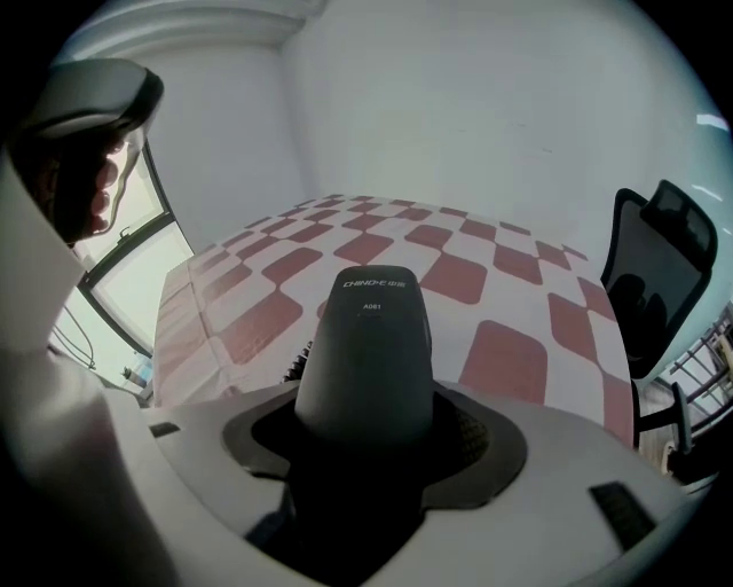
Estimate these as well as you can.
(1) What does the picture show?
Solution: A fisheye view past a dark device with a rounded top, looking over a table with a red and white checkered covering.
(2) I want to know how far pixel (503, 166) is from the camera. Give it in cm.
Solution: 27.3 centimeters
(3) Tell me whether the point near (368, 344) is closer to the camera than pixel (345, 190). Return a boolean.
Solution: True
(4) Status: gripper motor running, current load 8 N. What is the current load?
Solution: The current load is 8 N.
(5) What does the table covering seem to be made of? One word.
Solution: Fabric
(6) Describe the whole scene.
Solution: A wide fisheye camera looks over a table with a red and white checkered covering, set in a room with plain pale walls. A dark device with a rounded top stands in the foreground, and fingers gripping another device show at the upper left. A dark office chair is on the right, and a black-framed window or glass door is on the left.
